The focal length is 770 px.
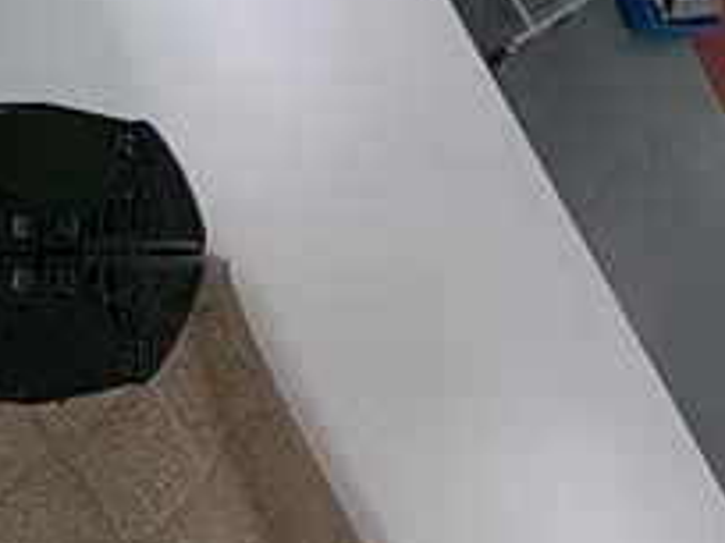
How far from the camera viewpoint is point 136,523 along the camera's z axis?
229 mm

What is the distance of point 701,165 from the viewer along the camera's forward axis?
5.946ft

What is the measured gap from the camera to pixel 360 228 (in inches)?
11.24

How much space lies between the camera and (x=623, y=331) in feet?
1.14

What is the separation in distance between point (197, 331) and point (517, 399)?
0.435 ft

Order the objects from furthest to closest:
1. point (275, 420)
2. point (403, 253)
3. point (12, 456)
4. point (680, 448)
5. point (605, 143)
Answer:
point (605, 143) > point (680, 448) > point (403, 253) > point (275, 420) > point (12, 456)

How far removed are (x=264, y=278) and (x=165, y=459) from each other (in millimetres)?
65

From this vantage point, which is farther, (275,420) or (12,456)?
(275,420)

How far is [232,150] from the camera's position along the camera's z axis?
0.872 feet

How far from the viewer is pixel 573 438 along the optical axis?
0.32 meters

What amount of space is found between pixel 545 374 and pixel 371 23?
16.1 cm

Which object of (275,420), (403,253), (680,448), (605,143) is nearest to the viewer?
(275,420)

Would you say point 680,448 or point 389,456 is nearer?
point 389,456

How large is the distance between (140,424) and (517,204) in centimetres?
17.8

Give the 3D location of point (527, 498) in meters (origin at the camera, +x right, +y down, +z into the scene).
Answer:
(0.066, 0.090, 0.301)

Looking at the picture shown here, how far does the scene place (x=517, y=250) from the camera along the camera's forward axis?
324mm

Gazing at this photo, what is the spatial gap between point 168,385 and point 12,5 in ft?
0.40

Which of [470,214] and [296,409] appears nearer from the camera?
[296,409]

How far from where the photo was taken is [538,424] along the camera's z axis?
12.25 inches

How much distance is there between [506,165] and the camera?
331mm

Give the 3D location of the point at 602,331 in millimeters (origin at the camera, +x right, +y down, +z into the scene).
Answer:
(109, 28, 341)

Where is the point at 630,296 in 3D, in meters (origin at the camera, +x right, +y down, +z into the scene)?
(0.568, 0.053, 1.572)

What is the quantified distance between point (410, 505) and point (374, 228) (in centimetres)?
10.1
